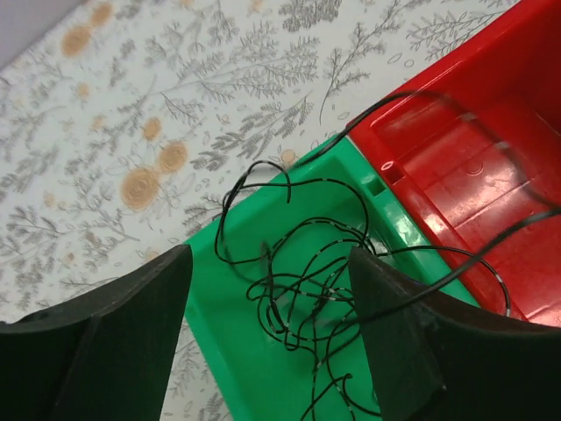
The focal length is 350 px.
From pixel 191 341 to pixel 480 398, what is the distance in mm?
229

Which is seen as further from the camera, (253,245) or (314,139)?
(314,139)

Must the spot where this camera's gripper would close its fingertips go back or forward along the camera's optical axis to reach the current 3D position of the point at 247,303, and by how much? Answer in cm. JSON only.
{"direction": "forward", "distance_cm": 6.6}

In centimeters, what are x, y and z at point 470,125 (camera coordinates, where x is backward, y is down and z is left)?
(-22.0, -5.7, -12.7)

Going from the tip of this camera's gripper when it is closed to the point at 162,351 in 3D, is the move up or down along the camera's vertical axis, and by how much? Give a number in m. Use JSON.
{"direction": "down", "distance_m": 0.027}

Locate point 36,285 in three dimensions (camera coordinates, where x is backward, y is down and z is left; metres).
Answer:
(-0.319, 0.067, 0.223)

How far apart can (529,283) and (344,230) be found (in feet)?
0.360

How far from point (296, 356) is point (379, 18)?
254 millimetres

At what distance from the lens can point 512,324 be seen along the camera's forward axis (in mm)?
69

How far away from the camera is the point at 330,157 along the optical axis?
169 millimetres

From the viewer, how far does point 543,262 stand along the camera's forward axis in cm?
19.6

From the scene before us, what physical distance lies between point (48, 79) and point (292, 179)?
1.141 ft

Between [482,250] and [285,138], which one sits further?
[285,138]

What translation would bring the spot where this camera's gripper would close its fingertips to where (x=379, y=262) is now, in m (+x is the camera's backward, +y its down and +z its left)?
(0.030, -0.001, -0.038)

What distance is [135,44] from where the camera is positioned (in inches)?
13.34

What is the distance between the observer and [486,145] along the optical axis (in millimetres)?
216

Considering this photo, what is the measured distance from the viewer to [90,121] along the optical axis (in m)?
0.337

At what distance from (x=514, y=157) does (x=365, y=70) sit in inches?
4.62

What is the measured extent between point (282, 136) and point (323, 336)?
14.9cm

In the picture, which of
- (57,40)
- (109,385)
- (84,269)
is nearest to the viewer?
(109,385)

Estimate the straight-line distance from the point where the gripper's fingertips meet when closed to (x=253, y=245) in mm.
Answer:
54

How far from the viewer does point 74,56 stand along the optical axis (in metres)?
0.364

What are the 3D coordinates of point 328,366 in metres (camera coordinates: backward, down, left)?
(-0.217, 0.097, -0.035)

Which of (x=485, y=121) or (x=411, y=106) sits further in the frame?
(x=485, y=121)

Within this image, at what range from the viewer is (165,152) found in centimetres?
30.1

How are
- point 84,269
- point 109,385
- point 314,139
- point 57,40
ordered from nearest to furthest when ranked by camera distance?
1. point 109,385
2. point 314,139
3. point 84,269
4. point 57,40

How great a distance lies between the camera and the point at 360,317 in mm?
132
